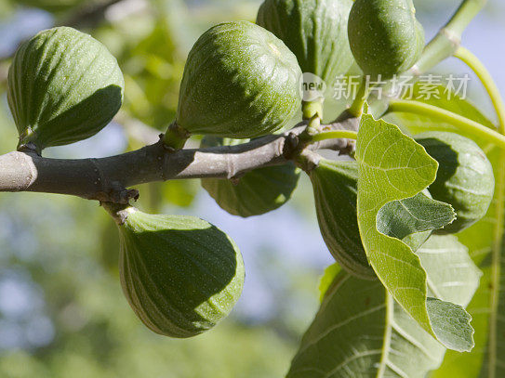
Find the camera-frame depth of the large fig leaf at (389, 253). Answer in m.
0.334 meters from the camera.
